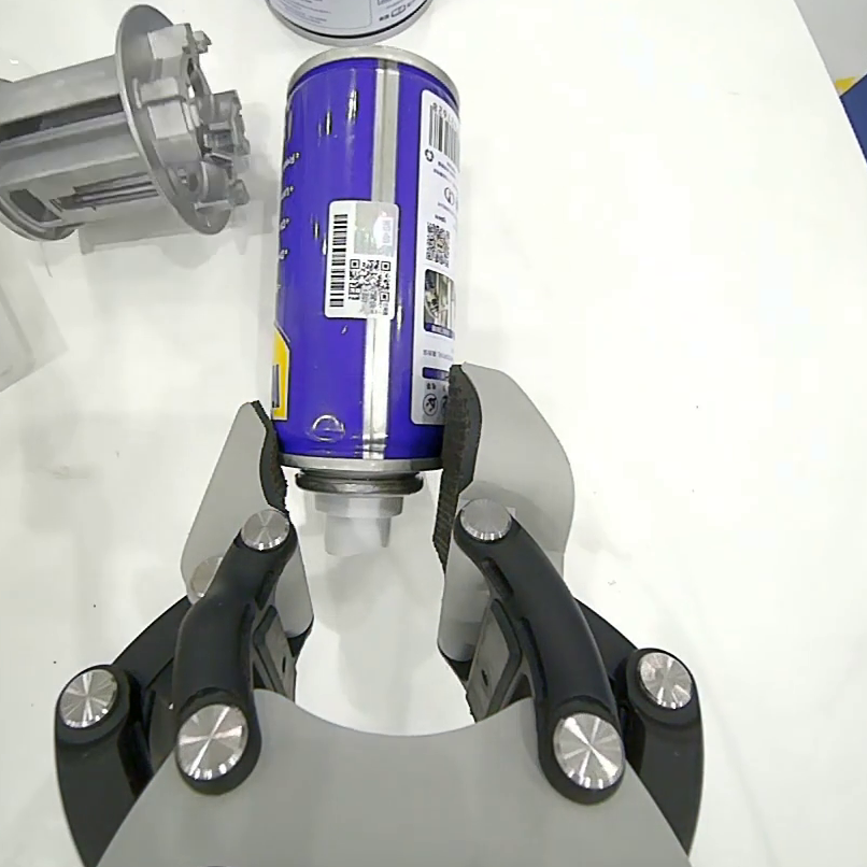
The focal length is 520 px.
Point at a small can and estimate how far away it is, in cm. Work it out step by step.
Pixel: (369, 162)
Endpoints: (354, 551), (378, 48)
Apparent span = sqrt((378 - 354)^2 + (551 - 48)^2) = 504 px
Real span ≈ 11.1 cm
Depth = focal length * real span / apparent span = 520 * 11.1 / 504 = 11.5 cm
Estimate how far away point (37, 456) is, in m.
0.168
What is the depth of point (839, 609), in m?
0.157
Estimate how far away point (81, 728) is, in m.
0.068
